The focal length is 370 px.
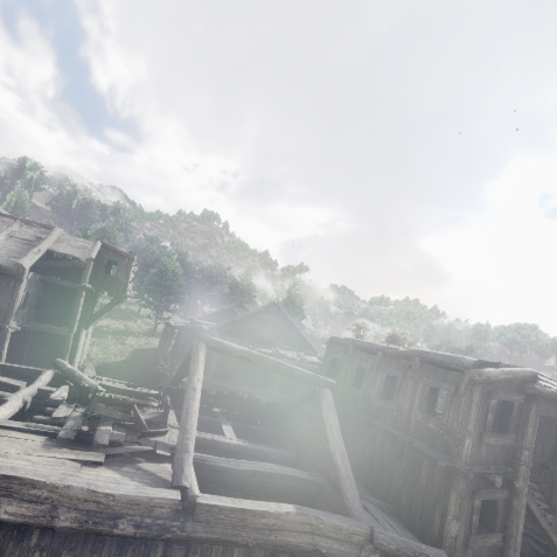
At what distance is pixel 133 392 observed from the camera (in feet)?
51.0

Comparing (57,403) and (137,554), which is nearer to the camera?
(137,554)

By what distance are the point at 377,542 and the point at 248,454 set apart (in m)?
5.05

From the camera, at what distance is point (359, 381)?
16250mm

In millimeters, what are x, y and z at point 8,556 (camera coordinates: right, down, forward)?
(-4985, 5156, 6430)

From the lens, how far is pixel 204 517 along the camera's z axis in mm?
7604

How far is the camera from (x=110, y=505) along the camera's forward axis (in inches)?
278

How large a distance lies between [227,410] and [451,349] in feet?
135

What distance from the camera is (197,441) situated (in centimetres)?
1184

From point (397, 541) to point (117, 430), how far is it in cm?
782

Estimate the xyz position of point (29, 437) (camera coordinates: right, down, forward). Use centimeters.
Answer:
(-601, 387, 859)

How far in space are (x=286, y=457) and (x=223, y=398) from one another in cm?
407

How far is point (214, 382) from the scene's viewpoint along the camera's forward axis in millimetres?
23756

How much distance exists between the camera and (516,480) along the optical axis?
10650mm

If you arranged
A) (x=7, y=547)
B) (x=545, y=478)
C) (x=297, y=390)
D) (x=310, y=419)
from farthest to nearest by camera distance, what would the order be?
(x=297, y=390) > (x=545, y=478) > (x=310, y=419) > (x=7, y=547)

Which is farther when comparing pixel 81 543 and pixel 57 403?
pixel 57 403

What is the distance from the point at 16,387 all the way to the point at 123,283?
13198 mm

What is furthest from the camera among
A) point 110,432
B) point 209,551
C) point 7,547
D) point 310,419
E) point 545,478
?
point 545,478

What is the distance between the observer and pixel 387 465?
501 inches

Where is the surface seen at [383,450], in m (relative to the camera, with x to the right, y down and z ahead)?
(3.73, 6.20, 13.10)

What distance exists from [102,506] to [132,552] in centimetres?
117

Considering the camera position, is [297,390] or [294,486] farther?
[297,390]

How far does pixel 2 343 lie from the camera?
17934 mm
